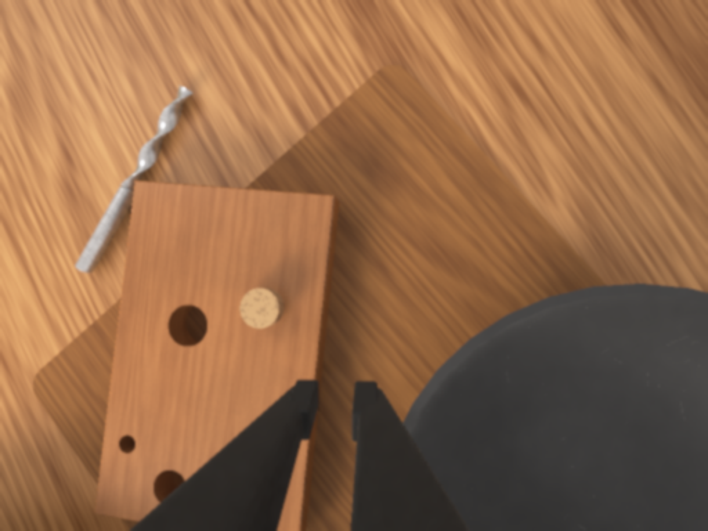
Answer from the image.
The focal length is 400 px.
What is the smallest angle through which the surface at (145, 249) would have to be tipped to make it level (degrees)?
0
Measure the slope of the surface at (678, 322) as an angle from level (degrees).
56
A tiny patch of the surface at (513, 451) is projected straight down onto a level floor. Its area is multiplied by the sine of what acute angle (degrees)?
90
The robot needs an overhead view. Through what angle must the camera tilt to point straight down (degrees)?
7
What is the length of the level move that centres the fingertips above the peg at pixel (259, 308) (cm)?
4
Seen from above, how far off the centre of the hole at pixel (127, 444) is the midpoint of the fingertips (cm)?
9
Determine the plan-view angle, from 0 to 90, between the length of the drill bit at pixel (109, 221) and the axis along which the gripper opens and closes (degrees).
60
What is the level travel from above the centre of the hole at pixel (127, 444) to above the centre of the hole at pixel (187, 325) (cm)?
5
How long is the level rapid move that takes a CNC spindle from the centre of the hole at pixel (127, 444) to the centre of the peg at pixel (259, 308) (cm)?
8
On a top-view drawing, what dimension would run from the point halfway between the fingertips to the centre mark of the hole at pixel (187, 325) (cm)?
7
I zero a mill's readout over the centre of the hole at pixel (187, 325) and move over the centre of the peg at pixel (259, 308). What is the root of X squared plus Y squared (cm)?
3
